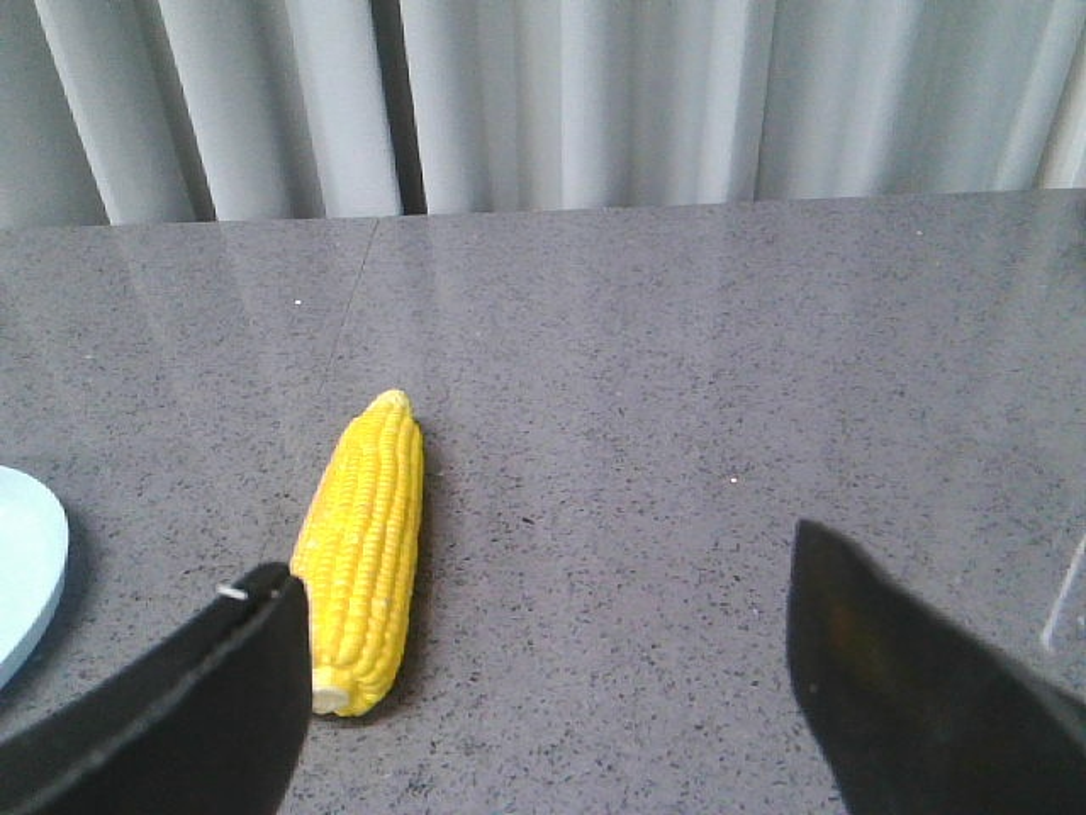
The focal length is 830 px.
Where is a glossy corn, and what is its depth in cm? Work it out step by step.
Position in the image: (357, 550)
Endpoints: (298, 544), (414, 559)
Apparent size = √((414 - 298)² + (559 - 544)²) = 117 px
Actual size ≈ 4.7 cm
Distance from the camera = focal length × actual size / apparent size = 830 × 4.7 / 117 = 33.3 cm
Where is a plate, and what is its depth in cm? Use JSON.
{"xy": [31, 513], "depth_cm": 39.6}
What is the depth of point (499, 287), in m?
0.591
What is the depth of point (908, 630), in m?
0.088
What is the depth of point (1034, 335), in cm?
51.7
